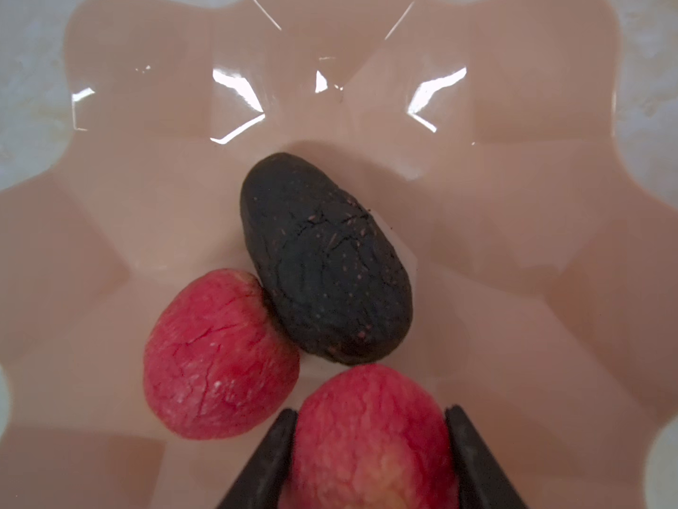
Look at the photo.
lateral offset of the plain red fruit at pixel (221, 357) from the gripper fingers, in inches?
left by 1.8 in
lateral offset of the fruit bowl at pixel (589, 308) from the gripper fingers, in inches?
right by 3.2 in
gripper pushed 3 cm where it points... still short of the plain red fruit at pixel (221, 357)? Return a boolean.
false
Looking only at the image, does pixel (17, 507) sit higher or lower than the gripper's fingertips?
lower
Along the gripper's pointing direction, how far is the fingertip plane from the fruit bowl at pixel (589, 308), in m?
0.030 m
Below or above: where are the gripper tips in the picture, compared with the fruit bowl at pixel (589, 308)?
below
